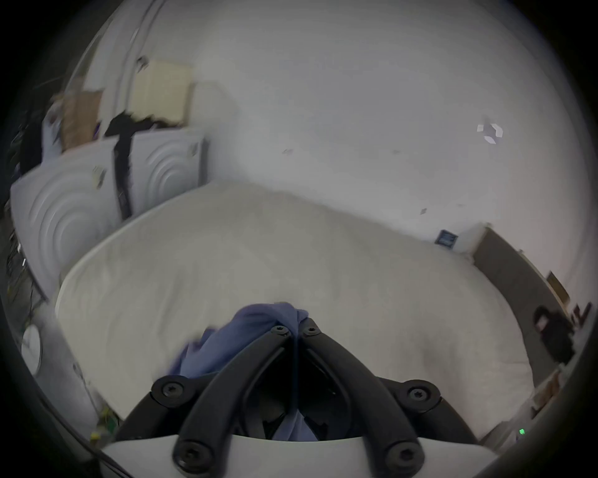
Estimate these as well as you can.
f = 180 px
Q1. nearer the camera? the spot at pixel (260, 197) or the spot at pixel (285, 225)
Tell me briefly.
A1. The spot at pixel (285, 225) is closest.

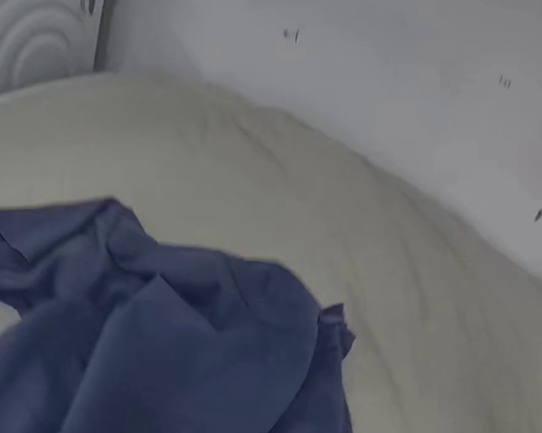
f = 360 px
Q2. nearer the camera? the spot at pixel (324, 328) or the spot at pixel (350, 109)
Tell me briefly.
A2. The spot at pixel (324, 328) is closest.

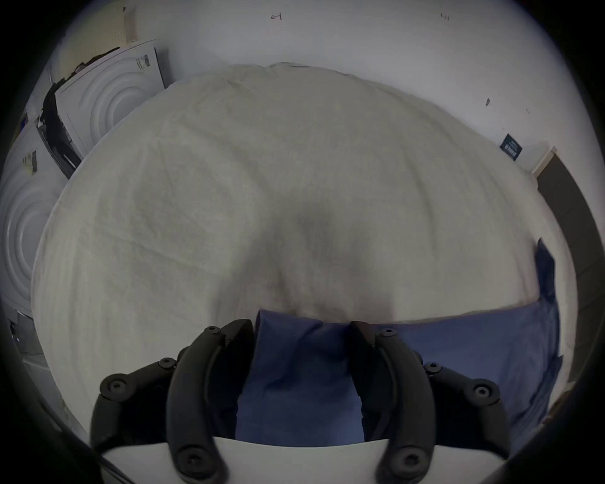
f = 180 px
Q3. nearer the camera? the spot at pixel (175, 340) or the spot at pixel (303, 144)
Tell me briefly.
A3. The spot at pixel (175, 340) is closest.

